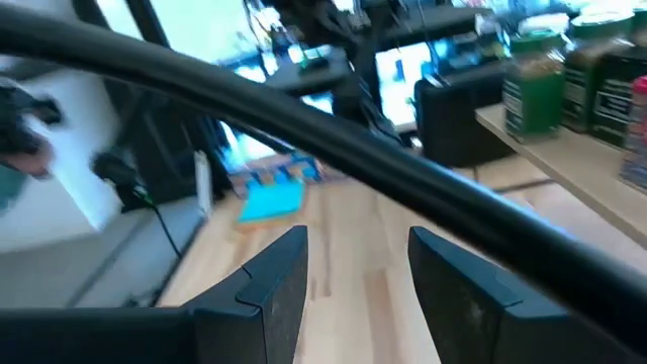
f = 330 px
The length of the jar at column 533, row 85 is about 10 cm.
